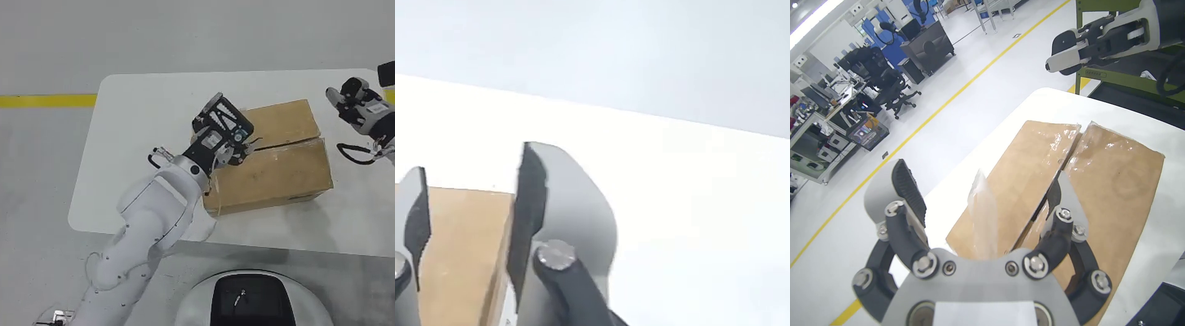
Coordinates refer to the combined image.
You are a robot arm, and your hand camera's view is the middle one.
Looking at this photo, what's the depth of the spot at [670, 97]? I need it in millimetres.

About 1294 millimetres.

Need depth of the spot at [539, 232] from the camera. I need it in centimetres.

About 9.4 centimetres.

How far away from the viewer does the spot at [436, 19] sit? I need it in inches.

About 62.3 inches.

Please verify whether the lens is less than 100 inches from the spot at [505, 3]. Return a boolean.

True

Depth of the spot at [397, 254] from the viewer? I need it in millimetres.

About 78 millimetres.

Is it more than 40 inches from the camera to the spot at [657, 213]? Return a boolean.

False

